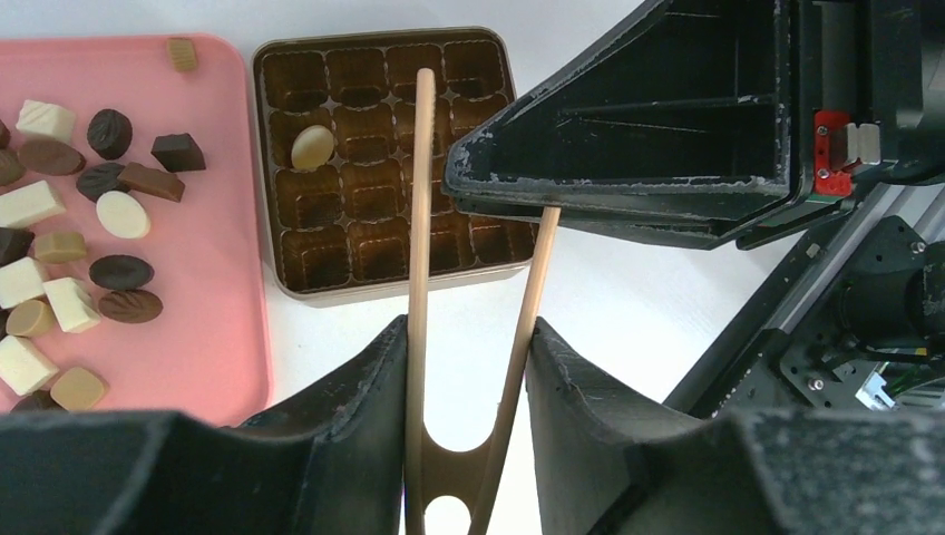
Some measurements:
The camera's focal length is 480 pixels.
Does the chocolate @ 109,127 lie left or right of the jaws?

Left

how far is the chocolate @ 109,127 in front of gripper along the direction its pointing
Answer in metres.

0.218 m

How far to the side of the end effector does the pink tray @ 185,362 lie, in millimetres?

Left by 203 mm

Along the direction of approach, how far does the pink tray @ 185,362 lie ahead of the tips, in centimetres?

8.3 cm

